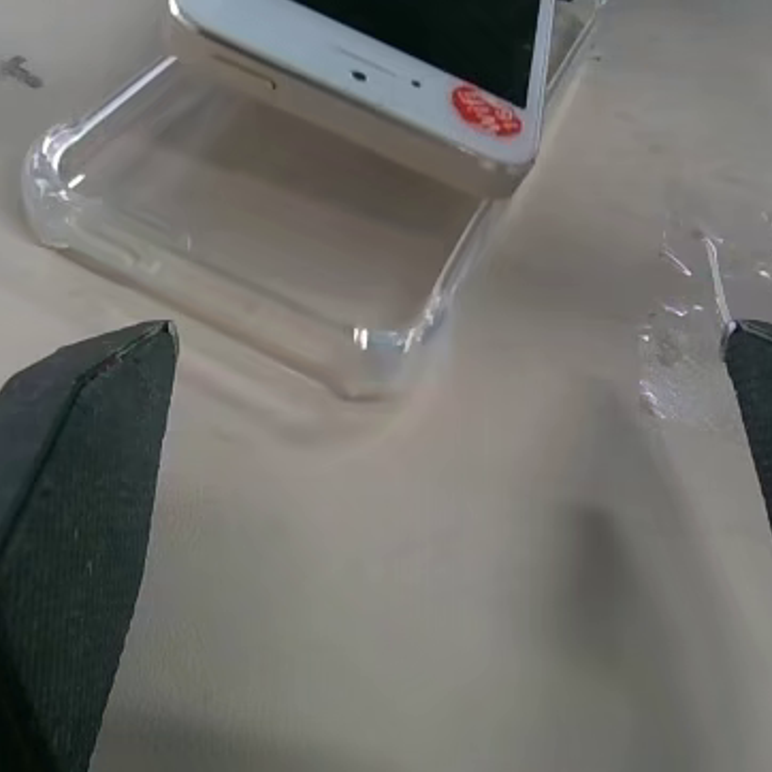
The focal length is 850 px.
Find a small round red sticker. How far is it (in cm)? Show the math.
Location: (489, 116)
Opposite edges: (451, 93), (516, 134)
Apparent size = sqrt((516 - 451)^2 + (134 - 93)^2) = 77 px
Physical size: about 1.1 cm
Depth = focal length * physical size / apparent size = 850 * 1.1 / 77 = 12.1 cm
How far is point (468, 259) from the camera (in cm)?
13.1
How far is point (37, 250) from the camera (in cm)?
11.1
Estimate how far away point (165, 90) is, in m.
0.134
